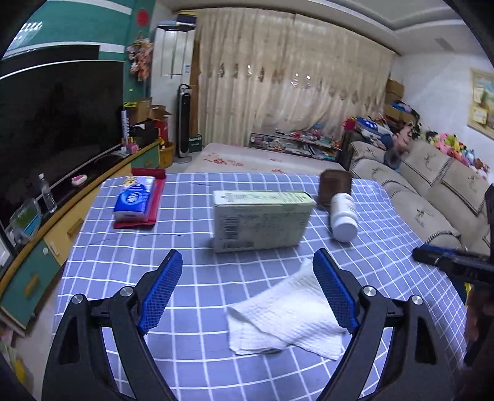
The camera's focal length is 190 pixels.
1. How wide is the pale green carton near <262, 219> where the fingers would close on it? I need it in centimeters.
Maybe 7.4 centimeters.
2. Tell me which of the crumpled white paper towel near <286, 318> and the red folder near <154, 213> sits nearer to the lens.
The crumpled white paper towel.
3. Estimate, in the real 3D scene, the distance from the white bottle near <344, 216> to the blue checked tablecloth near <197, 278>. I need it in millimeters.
Somewhere around 217 millimeters.
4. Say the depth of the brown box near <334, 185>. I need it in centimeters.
Roughly 31.7 centimeters.
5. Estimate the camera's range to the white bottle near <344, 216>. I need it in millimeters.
Roughly 255 millimeters from the viewpoint.
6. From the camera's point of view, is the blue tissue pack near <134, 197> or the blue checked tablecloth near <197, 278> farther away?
Farther: the blue tissue pack
